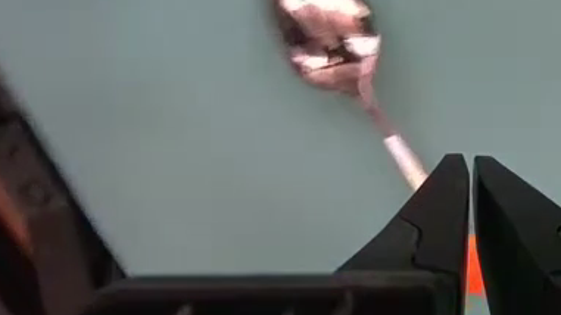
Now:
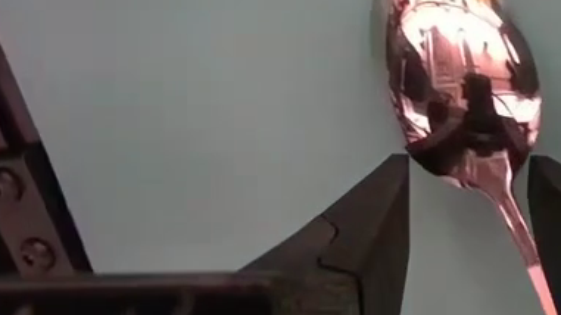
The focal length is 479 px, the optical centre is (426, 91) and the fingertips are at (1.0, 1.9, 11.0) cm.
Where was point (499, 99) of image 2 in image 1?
[353, 39]
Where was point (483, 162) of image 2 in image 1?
[340, 69]
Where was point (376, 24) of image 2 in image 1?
out of view
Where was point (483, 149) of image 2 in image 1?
[342, 64]
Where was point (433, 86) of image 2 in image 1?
[309, 35]
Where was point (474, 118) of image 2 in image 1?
[338, 51]
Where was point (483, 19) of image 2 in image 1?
out of view
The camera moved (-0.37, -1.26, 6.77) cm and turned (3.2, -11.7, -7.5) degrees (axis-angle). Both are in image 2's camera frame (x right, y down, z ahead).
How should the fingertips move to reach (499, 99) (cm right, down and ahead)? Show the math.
In image 1: (353, 39)
Lens distortion: small
Without the rotation = (353, 39) rotated by (-3.2, 11.7, 7.5) degrees = (457, 64)
Parallax in x = 457 - 499 = -42 px
Pixels from centre = 457 - 426 = 31 px
Depth = (focal length * move right - pixels from centre * move ahead) / parallax = (479 * (-0.37) - 31 * 6.77) / (-42) = (-177.23 - 209.87) / (-42) = -387.1 / (-42) = 9.2 cm
Right of the camera = (x - centre x) * depth / focal length = (499 - 426) * 9.2 / 479 = 1.4 cm
Down from the camera = (y - centre y) * depth / focal length = (99 - 91) * 9.2 / 479 = 0.2 cm
Offset = (right, down, depth) - fingertips = (1.4, 0.2, 9.2) - (1.0, 1.9, 11.0) = (0.4, -1.7, -1.8) cm
Between the fingers? no
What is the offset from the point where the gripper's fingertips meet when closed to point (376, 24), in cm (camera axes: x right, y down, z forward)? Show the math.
In image 1: out of view, so can't triangulate
Estimated depth: about 10.7 cm
Right of the camera = (x - centre x) * depth / focal length = (376 - 426) * 10.7 / 479 = -1.1 cm
Down from the camera = (y - centre y) * depth / focal length = (24 - 91) * 10.7 / 479 = -1.5 cm
Offset = (right, down, depth) - fingertips = (-1.1, -1.5, 10.7) - (1.0, 1.9, 11.0) = (-2.1, -3.4, -0.3) cm
Between the fingers? no
